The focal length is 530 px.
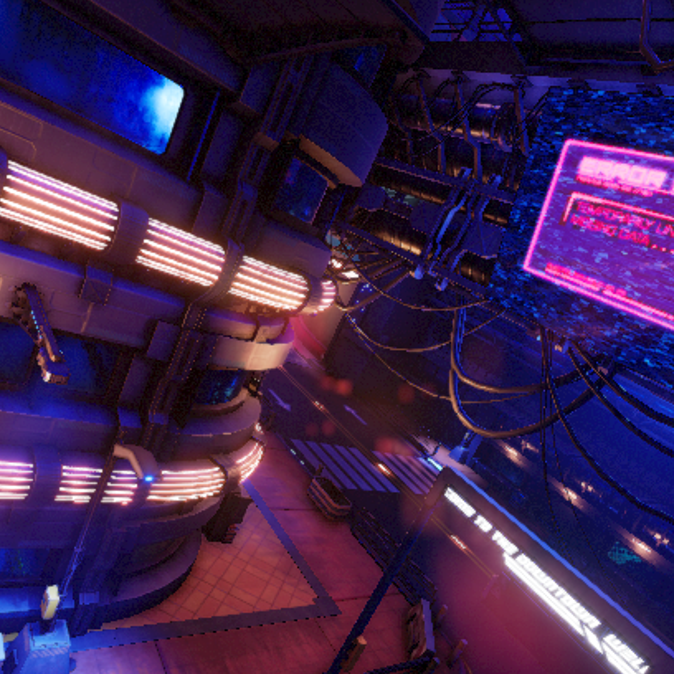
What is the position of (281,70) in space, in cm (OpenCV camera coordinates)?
(-87, -425, 943)

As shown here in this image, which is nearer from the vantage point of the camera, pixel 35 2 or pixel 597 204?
pixel 35 2

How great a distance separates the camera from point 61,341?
397 inches

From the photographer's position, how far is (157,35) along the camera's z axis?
861 centimetres

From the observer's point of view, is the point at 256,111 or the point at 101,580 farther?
the point at 101,580

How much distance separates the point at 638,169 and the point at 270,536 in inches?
614

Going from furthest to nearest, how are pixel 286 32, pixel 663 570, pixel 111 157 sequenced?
pixel 663 570
pixel 111 157
pixel 286 32

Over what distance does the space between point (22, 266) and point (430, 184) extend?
1080 centimetres

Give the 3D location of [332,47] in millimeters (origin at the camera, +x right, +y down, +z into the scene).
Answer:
(-23, -3445, 7029)

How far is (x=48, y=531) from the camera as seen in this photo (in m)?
10.5

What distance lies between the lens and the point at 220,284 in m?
9.68

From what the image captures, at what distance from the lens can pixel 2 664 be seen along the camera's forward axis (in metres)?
10.2

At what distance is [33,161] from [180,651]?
10.9 meters

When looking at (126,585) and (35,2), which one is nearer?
(35,2)

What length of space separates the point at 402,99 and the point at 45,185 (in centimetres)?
1175

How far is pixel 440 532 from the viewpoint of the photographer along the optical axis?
25328 mm

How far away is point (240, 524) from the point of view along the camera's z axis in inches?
726

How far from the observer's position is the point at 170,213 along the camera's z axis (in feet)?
31.4

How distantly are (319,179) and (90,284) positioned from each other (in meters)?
5.43

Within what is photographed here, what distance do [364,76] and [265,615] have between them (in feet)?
45.8

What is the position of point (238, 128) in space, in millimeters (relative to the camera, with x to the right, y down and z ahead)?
(-1699, -3582, 10074)

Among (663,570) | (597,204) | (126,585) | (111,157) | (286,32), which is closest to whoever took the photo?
(286,32)

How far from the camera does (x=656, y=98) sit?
9.36m
